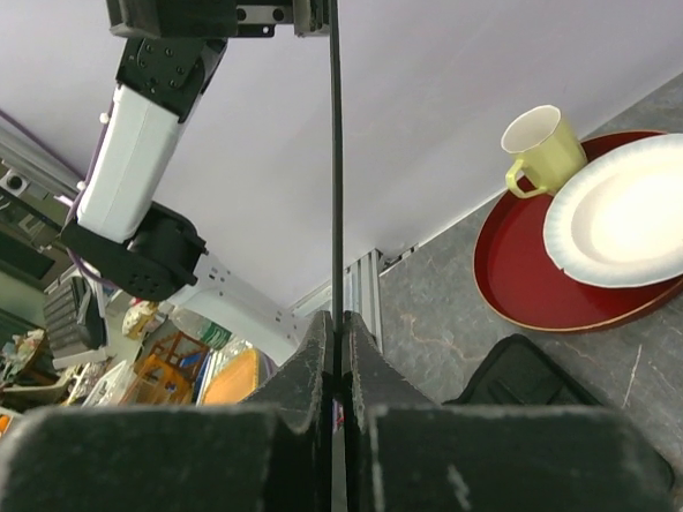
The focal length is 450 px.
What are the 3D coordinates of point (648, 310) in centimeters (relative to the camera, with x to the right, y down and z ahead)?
(31.5, 5.6, 45.5)

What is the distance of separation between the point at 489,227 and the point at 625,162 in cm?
20.0

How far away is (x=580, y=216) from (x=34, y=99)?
84.1cm

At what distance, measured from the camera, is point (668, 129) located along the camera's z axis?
0.58 metres

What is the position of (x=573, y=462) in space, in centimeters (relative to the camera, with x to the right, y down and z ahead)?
(1.7, 1.5, 3.2)

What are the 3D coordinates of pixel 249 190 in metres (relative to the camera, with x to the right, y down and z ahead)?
(-0.170, -0.121, 0.841)

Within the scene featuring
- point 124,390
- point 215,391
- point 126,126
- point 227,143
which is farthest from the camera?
point 124,390

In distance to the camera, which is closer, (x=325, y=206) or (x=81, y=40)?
(x=81, y=40)

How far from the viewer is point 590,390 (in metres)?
0.47

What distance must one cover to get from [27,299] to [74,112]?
604.1cm

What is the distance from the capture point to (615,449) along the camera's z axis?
3.2 cm

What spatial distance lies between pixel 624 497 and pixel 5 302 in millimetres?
6753

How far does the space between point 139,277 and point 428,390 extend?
0.40 meters

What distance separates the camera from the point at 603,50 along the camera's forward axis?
26.27 inches

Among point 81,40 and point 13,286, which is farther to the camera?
point 13,286

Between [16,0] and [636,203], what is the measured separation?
0.86 meters

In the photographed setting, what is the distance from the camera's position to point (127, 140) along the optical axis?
0.39m

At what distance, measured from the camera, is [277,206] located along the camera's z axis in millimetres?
864

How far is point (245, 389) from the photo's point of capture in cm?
92.2

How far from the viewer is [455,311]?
66.8 centimetres

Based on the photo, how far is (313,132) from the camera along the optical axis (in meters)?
0.76

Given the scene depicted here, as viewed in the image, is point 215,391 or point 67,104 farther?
point 215,391

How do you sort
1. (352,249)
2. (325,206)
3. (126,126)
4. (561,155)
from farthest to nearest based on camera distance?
(352,249) → (325,206) → (561,155) → (126,126)
